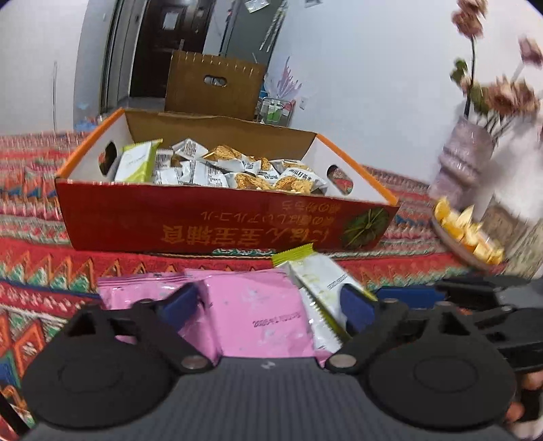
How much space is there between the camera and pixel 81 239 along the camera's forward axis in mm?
172

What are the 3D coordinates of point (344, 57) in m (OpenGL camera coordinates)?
(0.430, 0.972, -1.181)

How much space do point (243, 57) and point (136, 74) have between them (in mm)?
2397

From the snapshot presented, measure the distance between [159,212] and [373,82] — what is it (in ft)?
3.899

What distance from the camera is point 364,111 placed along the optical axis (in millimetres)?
1064

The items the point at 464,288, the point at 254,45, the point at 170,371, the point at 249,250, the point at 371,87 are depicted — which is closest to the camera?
the point at 170,371

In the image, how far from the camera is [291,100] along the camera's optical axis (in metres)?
1.859

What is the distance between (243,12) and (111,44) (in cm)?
180.3

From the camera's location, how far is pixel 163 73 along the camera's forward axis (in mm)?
3546

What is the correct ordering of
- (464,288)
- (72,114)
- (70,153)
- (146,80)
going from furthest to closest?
(146,80)
(72,114)
(70,153)
(464,288)

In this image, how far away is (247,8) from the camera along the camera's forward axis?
196.8 centimetres

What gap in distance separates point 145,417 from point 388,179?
64.7 centimetres

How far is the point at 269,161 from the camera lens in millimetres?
416

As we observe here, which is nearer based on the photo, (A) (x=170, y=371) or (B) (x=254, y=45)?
(A) (x=170, y=371)

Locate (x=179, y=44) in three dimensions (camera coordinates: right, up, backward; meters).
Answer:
(-1.543, 3.092, -3.309)

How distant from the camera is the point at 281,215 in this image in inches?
8.52

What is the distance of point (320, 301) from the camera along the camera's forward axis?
183 mm

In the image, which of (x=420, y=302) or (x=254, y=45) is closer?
(x=420, y=302)

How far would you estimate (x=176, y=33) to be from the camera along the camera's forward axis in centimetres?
315.8

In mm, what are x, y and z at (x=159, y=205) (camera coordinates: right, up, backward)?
(-82, 15, -176)

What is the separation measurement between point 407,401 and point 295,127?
1.900m

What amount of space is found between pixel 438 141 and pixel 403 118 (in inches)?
8.29
